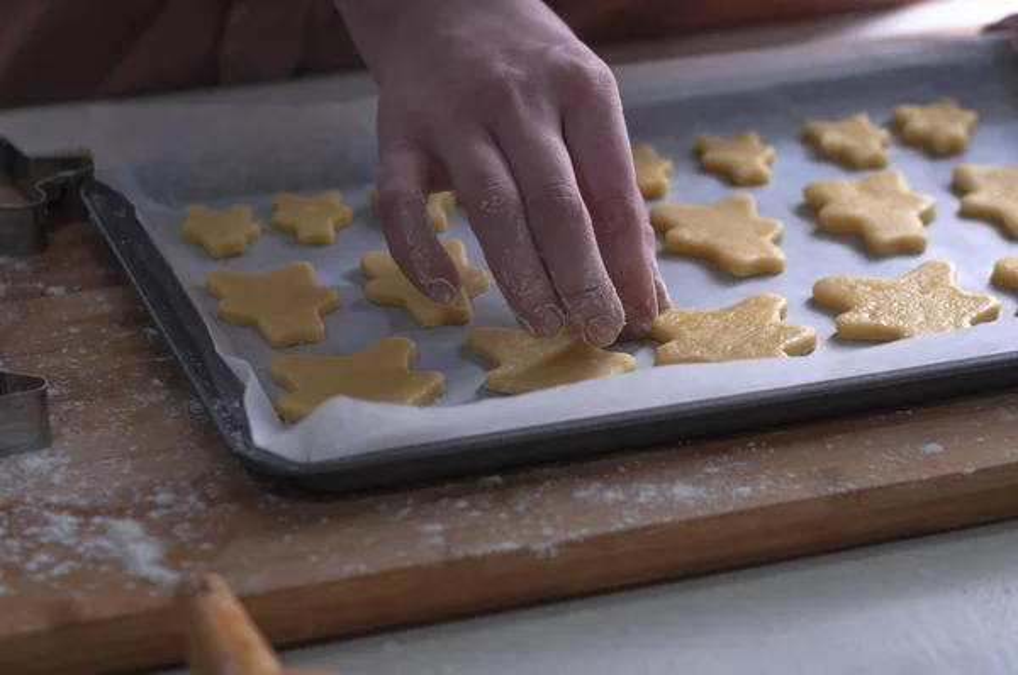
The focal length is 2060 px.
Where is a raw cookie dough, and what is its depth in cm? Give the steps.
Position in the image: (903, 304)
Opposite edges: (816, 301), (1000, 304)
Size in pixels = √((1000 − 816)² + (304 − 301)²) = 184 px
Real size ≈ 6.2 cm
Distance from the camera = focal length × real size ÷ size in pixels = 2060 × 6.2 ÷ 184 = 69.4 cm
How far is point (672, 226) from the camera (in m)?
0.764
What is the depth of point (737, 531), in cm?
57.9
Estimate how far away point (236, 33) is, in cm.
82.4
